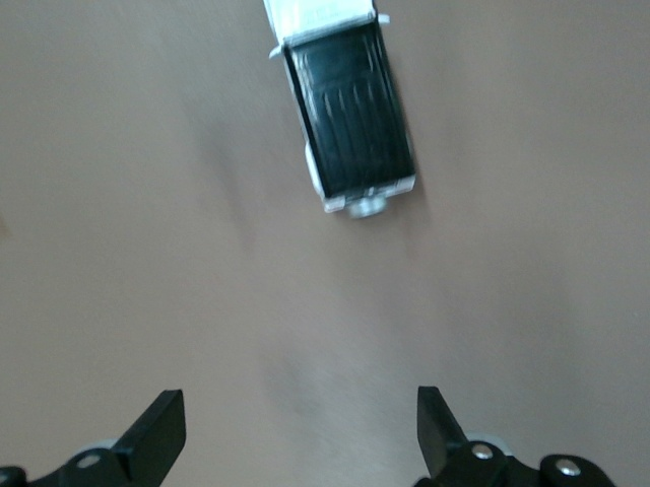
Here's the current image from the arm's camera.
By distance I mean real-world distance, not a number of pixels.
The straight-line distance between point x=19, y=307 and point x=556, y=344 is thirty-three centimetres.
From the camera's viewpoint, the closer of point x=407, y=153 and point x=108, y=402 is point x=407, y=153.
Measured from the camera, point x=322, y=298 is twenty-three centimetres away.
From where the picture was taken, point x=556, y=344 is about twenty-three centimetres away.
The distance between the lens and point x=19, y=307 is twenty-four centimetres.
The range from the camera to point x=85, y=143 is twenty-two centimetres.
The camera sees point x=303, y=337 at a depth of twenty-four centimetres.
